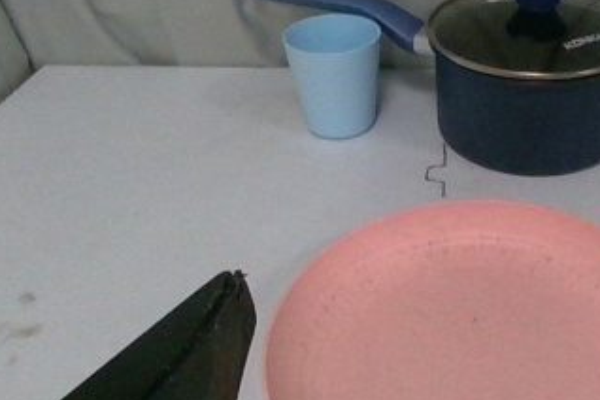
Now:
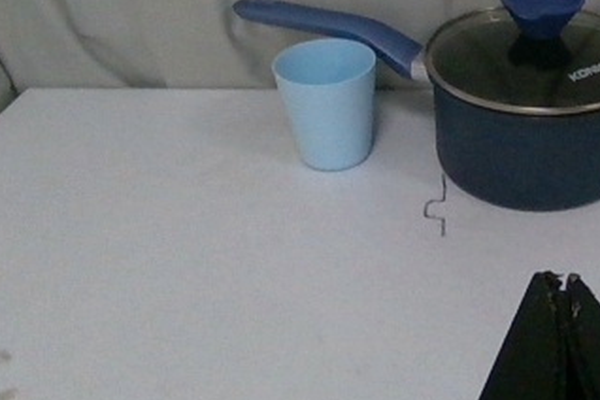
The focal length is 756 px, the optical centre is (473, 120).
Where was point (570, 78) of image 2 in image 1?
[565, 47]
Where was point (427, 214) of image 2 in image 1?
[428, 177]
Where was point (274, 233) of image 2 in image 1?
[283, 193]
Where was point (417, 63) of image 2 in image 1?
[420, 36]
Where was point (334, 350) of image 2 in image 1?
[341, 294]
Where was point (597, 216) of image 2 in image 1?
[590, 181]
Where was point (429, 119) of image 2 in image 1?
[430, 93]
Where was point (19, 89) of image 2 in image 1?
[37, 66]
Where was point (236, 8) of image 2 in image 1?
out of view
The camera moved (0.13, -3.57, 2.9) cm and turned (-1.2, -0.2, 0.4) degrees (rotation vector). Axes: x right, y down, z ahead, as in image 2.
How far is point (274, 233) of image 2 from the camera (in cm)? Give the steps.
Match in image 1: (283, 193)
Lens distortion: small
With the camera's turn undone = (283, 193) rotated by (1.2, 0.2, -0.4) degrees = (287, 178)
Shift in y = 178 - 233 = -55 px
Pixels from centre = 178 - 120 = 58 px
Depth = (focal length · move down - pixels from centre · move ahead) / shift = (756 · (-3.57) - 58 · 2.9) / (-55) = (-2698.92 - 168.2) / (-55) = -2867.12 / (-55) = 52.1 cm
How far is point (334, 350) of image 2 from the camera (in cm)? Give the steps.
Match in image 1: (341, 294)
Lens distortion: small
With the camera's turn undone = (341, 294) rotated by (1.2, 0.2, -0.4) degrees = (345, 278)
Shift in y = 278 - 350 = -72 px
Pixels from centre = 278 - 120 = 158 px
Depth = (focal length · move down - pixels from centre · move ahead) / shift = (756 · (-3.57) - 158 · 2.9) / (-72) = (-2698.92 - 458.2) / (-72) = -3157.12 / (-72) = 43.8 cm
